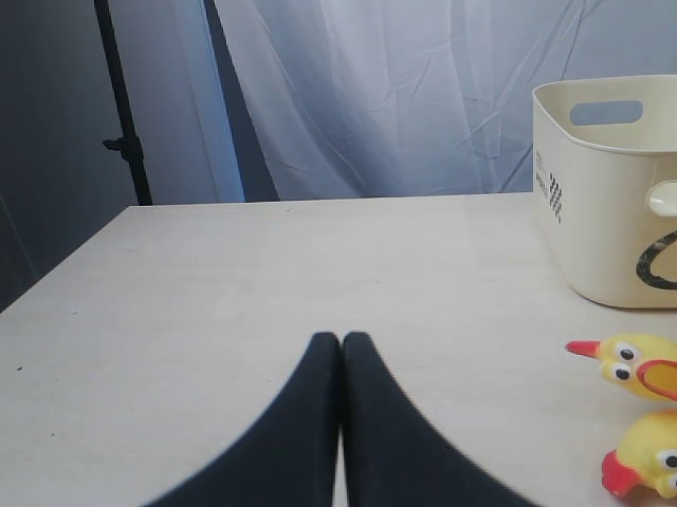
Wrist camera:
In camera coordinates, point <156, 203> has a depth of 117.0 centimeters.
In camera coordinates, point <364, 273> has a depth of 54.1 centimeters.
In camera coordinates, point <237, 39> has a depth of 91.0 centimeters.
